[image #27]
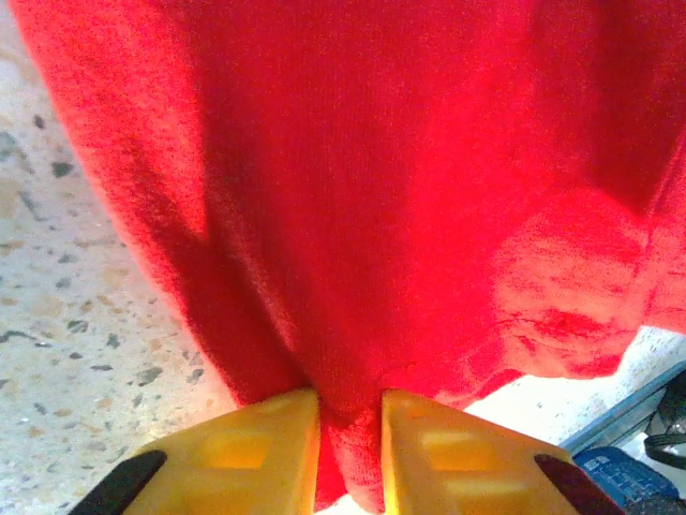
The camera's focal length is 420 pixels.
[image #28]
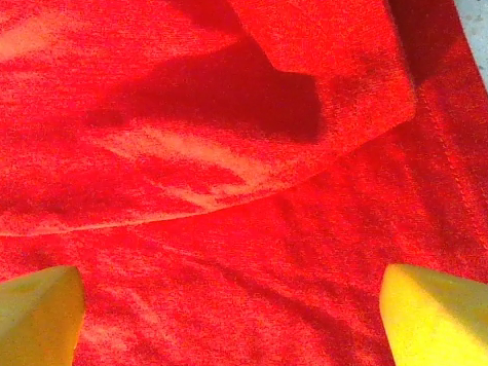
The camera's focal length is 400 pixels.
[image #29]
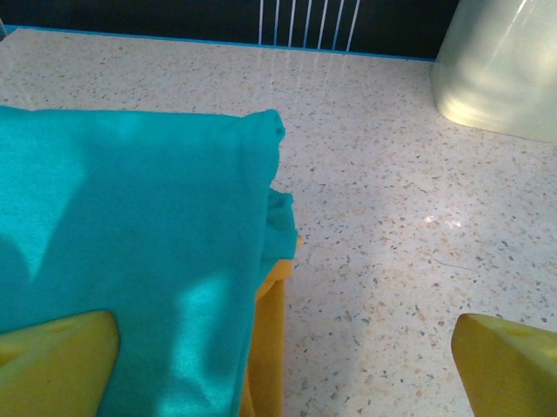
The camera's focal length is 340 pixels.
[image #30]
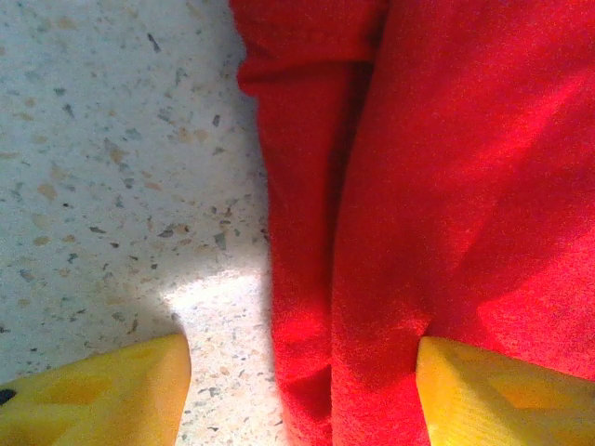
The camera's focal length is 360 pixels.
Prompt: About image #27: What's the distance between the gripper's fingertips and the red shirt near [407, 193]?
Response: Estimated at 4.9 cm.

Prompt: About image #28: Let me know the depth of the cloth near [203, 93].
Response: 15.1 cm.

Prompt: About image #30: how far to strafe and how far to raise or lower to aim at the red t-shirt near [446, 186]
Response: Roughly 2.9 cm to the right and 4.6 cm up.

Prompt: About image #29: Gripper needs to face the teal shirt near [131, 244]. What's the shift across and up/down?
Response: 4.2 cm to the left and 2.1 cm up, then it's aligned.

